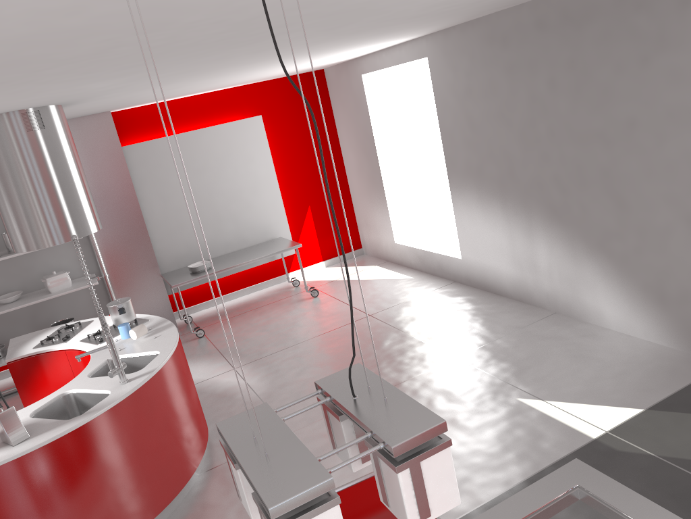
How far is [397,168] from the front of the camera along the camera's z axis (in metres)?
7.51

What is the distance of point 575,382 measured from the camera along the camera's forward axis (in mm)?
4174

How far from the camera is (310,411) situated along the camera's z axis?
4.58 m

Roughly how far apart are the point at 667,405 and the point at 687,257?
100 cm

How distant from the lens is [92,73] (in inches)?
118

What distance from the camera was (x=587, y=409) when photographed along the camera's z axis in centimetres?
385

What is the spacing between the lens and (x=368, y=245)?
8406mm

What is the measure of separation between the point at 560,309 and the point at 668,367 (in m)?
1.25

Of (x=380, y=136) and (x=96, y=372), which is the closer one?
(x=96, y=372)

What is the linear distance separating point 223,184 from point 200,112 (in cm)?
93

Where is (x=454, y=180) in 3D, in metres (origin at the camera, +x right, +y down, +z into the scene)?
(1.11, -0.81, 6.09)

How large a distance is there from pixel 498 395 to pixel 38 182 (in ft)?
11.7

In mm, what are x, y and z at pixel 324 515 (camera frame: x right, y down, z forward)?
(-30, 369, 862)

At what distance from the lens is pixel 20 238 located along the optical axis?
4272 mm

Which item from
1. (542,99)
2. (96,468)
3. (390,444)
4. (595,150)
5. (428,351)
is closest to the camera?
(390,444)

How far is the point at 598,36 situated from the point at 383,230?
410 cm

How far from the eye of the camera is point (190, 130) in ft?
24.0

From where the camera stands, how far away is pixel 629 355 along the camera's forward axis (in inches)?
172

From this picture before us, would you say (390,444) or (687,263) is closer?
(390,444)

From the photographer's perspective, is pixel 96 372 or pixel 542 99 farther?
pixel 542 99

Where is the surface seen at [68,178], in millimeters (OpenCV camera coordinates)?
(-2000, -582, 4321)

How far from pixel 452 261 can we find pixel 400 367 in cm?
199

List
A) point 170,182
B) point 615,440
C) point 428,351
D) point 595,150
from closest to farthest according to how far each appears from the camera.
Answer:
1. point 615,440
2. point 595,150
3. point 428,351
4. point 170,182
